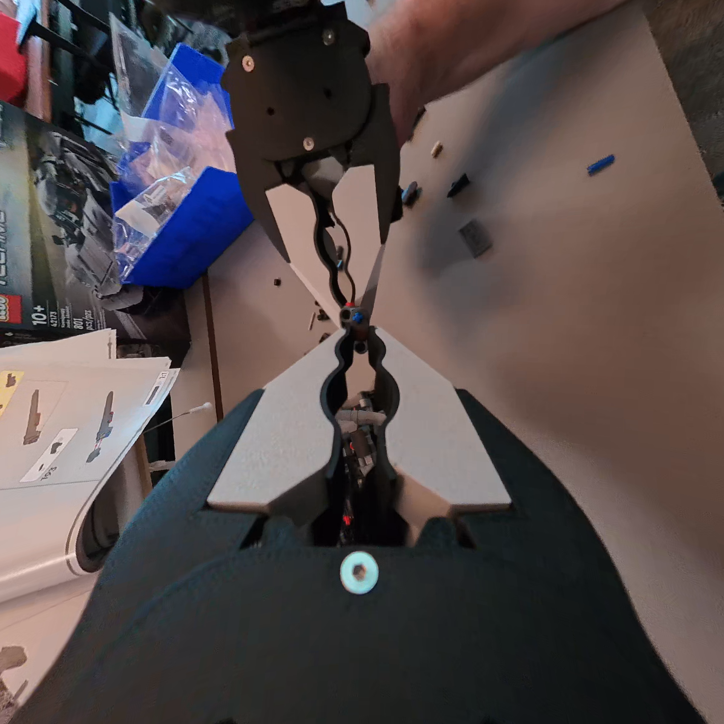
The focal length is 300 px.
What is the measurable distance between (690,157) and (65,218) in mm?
737

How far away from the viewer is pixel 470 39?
8.01 inches

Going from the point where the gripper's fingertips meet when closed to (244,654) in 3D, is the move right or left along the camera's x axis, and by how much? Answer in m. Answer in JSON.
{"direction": "left", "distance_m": 0.016}

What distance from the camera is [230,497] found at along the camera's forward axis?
2.52 inches

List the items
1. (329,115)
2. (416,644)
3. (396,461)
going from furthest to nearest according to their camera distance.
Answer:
(329,115)
(396,461)
(416,644)

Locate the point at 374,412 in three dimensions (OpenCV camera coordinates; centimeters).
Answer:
(1.2, 4.9, 29.5)

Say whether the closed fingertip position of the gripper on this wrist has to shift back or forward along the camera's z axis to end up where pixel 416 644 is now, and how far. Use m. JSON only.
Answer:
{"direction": "back", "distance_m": 0.110}

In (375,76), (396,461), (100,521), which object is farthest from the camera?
(100,521)

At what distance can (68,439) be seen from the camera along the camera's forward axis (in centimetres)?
29.3

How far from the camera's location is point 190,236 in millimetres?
454

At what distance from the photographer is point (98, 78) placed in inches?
66.46

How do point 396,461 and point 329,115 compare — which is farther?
point 329,115

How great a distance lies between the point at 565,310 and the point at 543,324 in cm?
1.8

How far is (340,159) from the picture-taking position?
0.162 metres

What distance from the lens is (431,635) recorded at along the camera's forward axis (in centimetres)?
4.3

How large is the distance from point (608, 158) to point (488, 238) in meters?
0.092

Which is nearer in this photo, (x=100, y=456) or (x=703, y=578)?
(x=703, y=578)

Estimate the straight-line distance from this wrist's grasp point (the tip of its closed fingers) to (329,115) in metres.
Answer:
0.109

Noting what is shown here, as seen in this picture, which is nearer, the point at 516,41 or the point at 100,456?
the point at 516,41

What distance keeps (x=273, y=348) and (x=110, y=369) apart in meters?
0.185

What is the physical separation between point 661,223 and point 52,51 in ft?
8.711

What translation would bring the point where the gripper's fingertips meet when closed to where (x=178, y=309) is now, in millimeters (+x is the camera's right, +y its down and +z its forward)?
(-344, -82, 417)

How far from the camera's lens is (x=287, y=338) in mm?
420

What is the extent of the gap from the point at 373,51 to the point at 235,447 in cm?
23.1

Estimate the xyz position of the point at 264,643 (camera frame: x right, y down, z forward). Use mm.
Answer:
(-14, 39, 42)

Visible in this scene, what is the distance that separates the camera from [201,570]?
0.164 feet

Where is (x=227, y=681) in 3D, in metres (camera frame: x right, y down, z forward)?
(-0.017, 0.041, 0.039)
